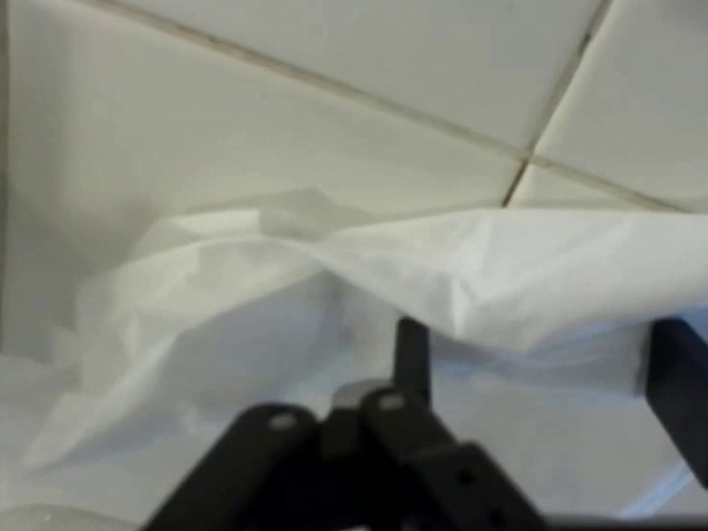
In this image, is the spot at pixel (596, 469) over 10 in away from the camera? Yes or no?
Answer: no
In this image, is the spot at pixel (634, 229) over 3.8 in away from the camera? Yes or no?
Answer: yes
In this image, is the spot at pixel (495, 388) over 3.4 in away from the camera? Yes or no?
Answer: yes
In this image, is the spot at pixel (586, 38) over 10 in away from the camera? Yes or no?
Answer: no
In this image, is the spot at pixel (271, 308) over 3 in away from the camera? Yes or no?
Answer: yes
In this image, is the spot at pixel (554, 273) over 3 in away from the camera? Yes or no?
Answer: yes
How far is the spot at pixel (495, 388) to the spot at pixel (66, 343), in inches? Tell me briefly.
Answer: Somewhere around 4.6 in.
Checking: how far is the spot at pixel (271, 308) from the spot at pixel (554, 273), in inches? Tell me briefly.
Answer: Somewhere around 2.5 in.
